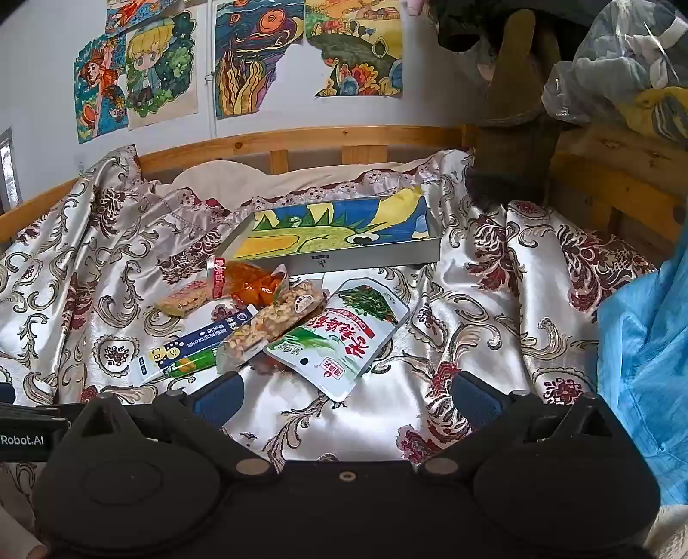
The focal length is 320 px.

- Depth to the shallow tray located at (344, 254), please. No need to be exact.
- 43 cm.
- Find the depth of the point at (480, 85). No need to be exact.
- 55 cm.
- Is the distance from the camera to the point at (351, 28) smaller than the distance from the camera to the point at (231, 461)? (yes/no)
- No.
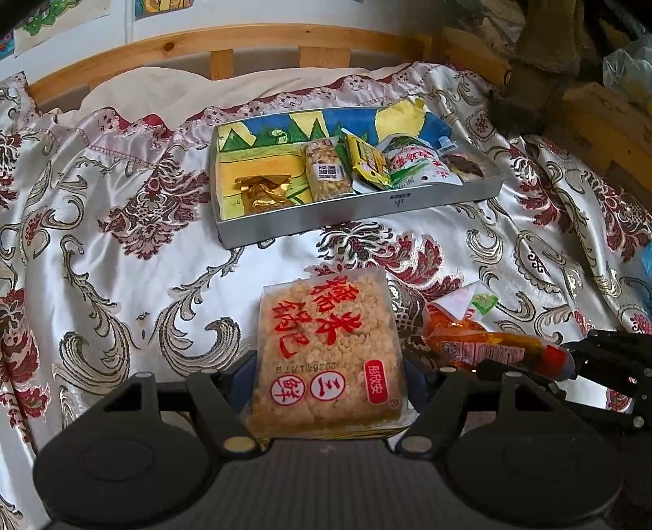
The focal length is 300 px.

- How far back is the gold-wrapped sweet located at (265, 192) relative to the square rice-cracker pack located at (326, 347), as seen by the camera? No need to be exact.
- 17 cm.
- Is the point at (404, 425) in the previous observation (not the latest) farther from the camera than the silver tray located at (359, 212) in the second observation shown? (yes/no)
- No.
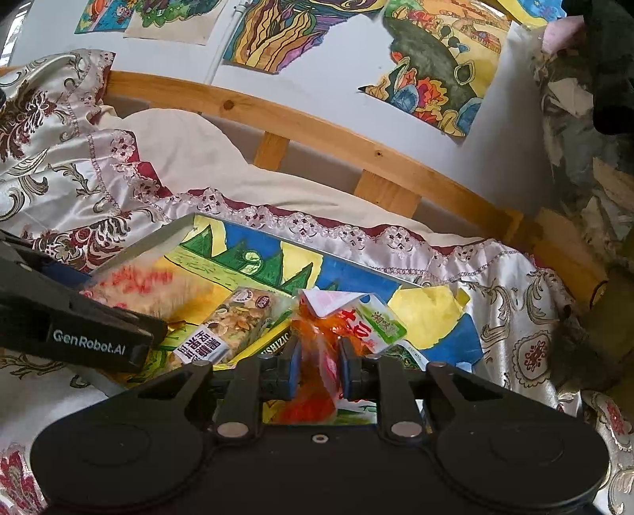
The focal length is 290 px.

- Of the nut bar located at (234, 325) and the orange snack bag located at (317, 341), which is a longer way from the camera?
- The nut bar.
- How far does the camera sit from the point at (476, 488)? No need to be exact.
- 4 cm.
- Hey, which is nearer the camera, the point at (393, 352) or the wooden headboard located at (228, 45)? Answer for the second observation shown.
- The point at (393, 352).
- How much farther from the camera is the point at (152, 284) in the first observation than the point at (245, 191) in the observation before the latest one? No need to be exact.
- 13 cm.
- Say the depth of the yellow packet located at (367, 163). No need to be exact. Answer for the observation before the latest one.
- 30 cm.
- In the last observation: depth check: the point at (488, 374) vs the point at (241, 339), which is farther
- The point at (488, 374).
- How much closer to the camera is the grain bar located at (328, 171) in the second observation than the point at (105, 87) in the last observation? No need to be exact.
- 9 cm.
